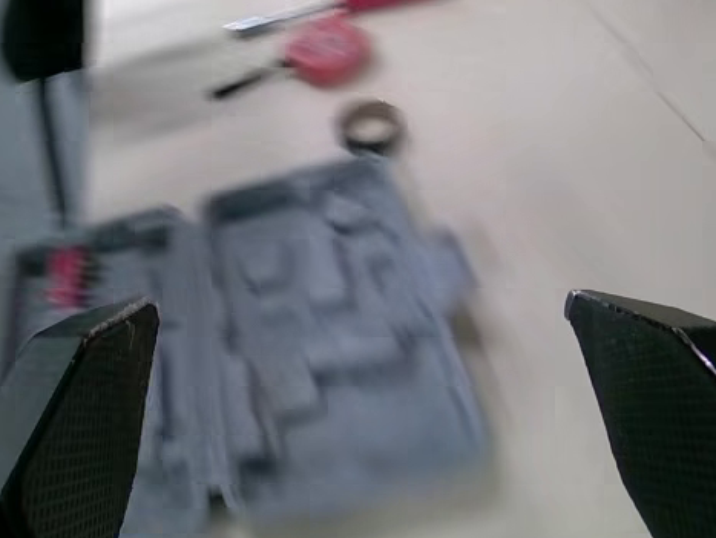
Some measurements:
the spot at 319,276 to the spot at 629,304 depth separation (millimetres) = 247
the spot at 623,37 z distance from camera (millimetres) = 437
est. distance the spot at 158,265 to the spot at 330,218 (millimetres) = 107
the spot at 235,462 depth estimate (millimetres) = 274
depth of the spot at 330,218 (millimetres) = 358
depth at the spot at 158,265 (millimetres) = 353
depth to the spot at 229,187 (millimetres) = 394
